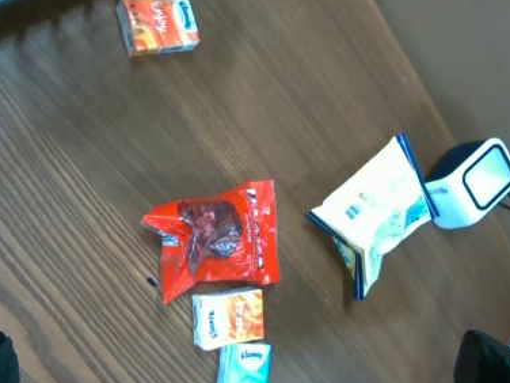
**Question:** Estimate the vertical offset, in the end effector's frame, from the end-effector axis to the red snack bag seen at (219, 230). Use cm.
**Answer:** down: 14

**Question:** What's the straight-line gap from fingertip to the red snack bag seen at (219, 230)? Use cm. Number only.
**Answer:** 33

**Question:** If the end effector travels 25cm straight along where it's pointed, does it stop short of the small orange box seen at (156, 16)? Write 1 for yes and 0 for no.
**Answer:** 1

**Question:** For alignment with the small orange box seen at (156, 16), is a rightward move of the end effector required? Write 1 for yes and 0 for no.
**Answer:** 0

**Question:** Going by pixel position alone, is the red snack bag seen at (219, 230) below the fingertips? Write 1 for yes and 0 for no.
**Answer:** 0

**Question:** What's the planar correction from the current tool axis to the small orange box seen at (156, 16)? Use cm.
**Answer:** left: 8, up: 4

